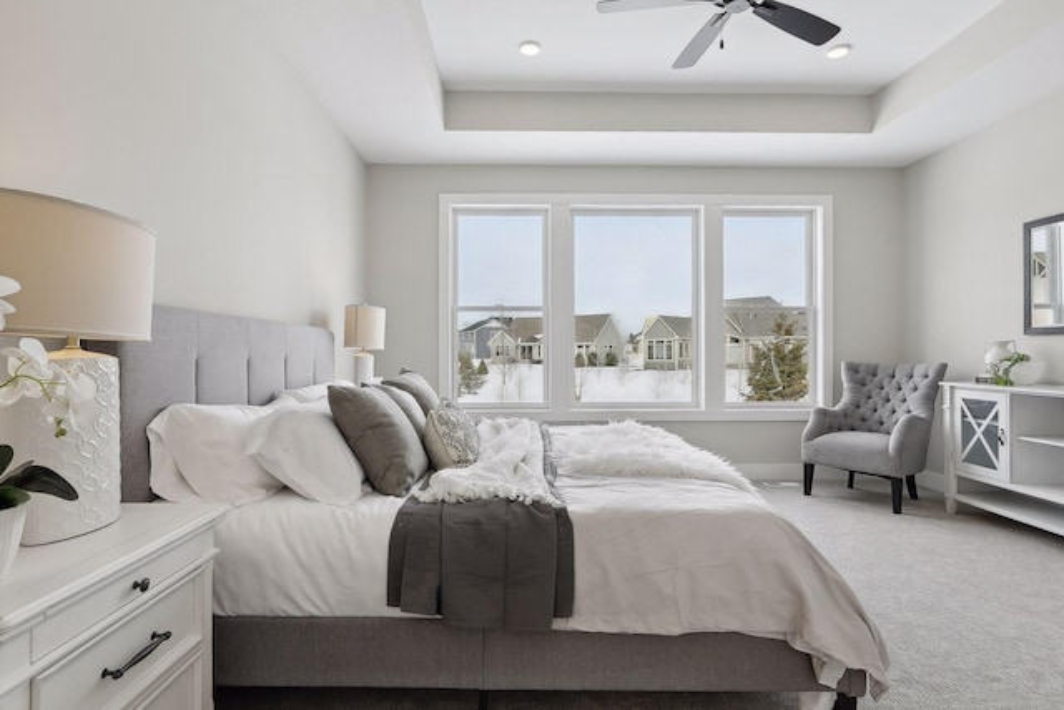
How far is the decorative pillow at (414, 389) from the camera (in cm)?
268.6
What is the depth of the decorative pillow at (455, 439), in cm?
221.5
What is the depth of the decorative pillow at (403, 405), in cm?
228.8
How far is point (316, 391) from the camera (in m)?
2.439
